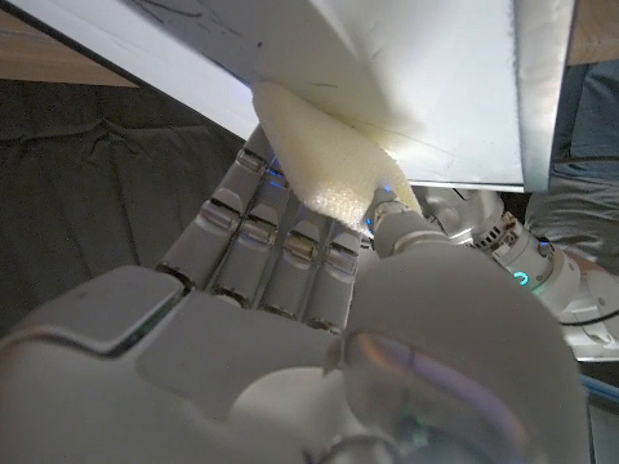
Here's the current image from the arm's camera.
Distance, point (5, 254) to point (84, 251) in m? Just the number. 0.107
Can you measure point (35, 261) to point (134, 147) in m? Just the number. 0.260
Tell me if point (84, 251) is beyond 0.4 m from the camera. yes
